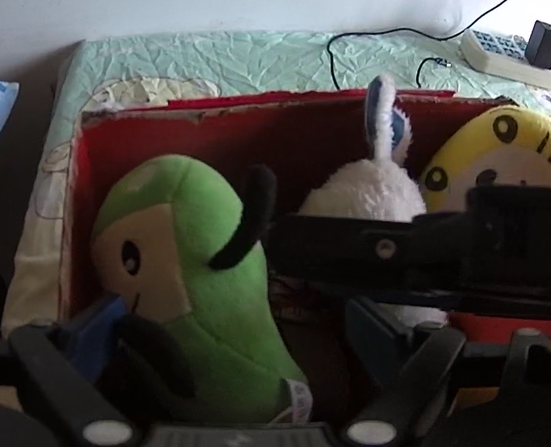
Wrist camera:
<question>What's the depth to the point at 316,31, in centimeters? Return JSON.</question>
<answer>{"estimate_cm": 60.3}</answer>
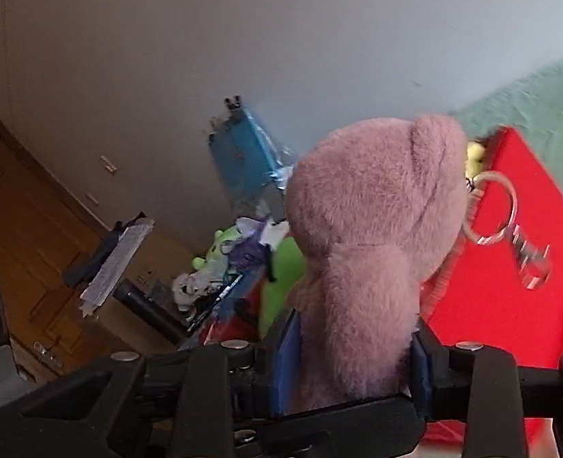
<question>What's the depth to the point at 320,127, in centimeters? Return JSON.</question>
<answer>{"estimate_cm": 103.7}</answer>
